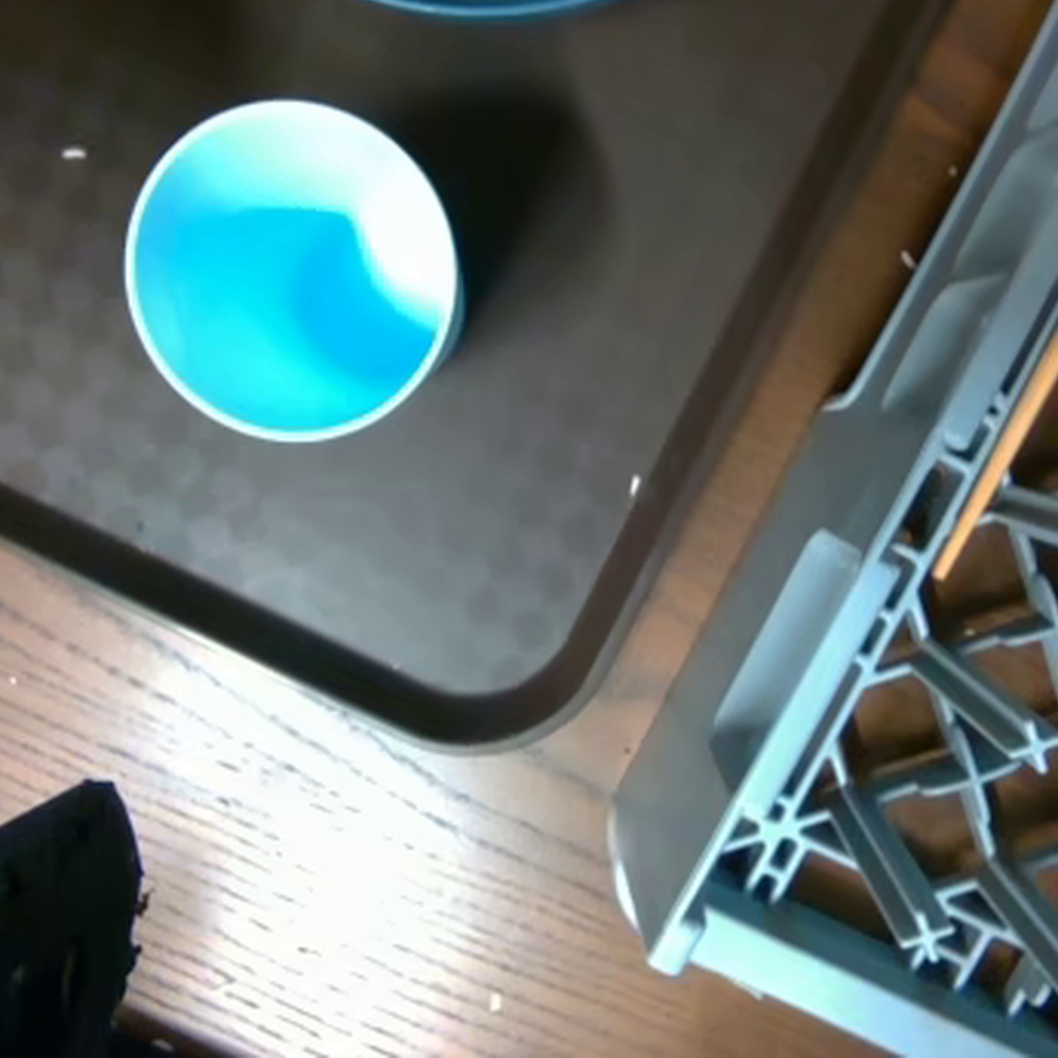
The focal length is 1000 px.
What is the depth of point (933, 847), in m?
0.32
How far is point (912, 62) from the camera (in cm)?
30.3
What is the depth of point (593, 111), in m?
0.30
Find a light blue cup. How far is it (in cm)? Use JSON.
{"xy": [292, 262], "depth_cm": 27.3}
